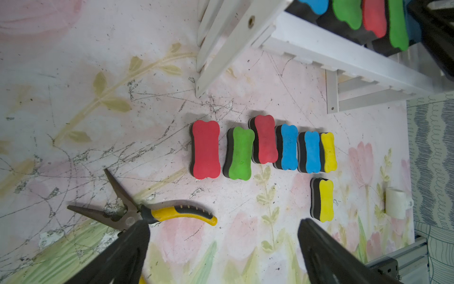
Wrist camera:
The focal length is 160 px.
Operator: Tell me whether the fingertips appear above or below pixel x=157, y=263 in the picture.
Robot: Above
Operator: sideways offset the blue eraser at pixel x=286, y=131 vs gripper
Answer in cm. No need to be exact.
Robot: Right: 10 cm
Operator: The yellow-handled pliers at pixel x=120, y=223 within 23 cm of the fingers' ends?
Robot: Yes
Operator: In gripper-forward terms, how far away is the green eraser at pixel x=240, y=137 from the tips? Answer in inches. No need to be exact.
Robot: ~6 in
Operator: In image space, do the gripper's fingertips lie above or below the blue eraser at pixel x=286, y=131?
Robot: Below
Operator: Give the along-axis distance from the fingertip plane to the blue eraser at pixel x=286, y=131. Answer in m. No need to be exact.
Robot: ~0.18 m
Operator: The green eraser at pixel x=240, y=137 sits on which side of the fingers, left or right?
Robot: Right
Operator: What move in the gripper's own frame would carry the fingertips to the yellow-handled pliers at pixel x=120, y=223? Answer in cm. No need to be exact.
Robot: Left: 11 cm, down: 7 cm, forward: 5 cm
